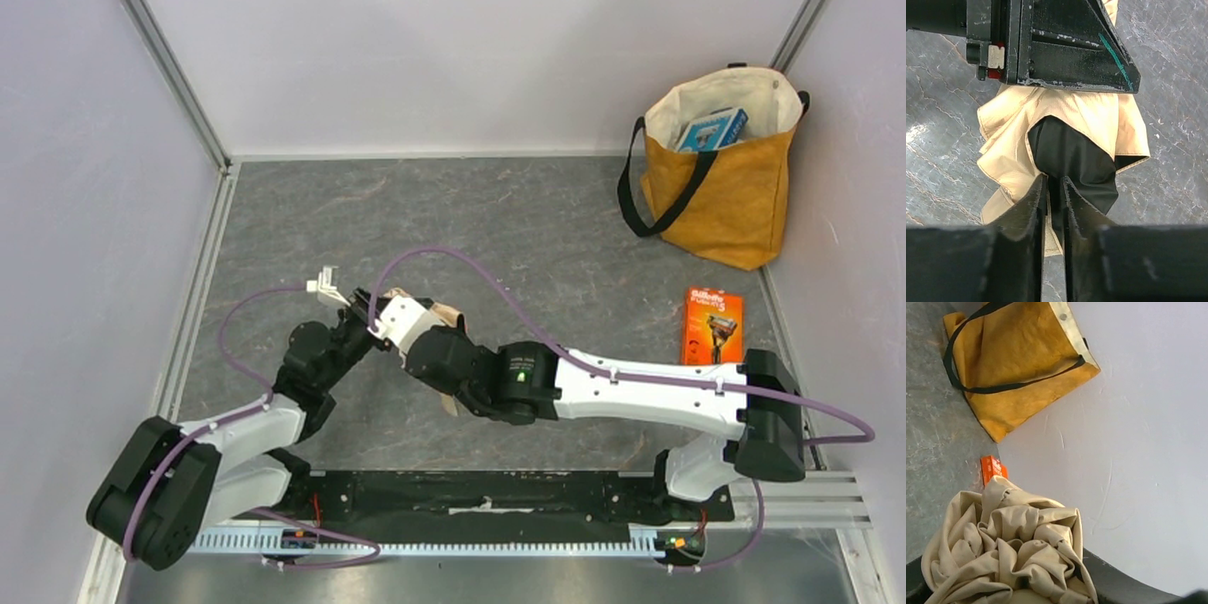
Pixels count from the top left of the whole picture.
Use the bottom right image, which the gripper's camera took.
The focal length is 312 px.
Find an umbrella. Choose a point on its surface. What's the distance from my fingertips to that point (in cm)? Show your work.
Where the fingertips would meet: at (1010, 533), depth ≈ 14.9 cm
Umbrella: at (1008, 564), depth ≈ 8.4 cm
Forward = object depth - fingertip depth = 8.4 - 14.9 = -6.5 cm
Right of the fingertips ≈ 0.0 cm
Down from the fingertips ≈ 0.0 cm
Straight-line distance = √(forward² + right² + down²) = √((-6.5)² + 0.0² + 0.0²) = 6.5 cm
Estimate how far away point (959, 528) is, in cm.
10.0
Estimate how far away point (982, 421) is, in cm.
71.0
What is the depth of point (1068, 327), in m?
0.752
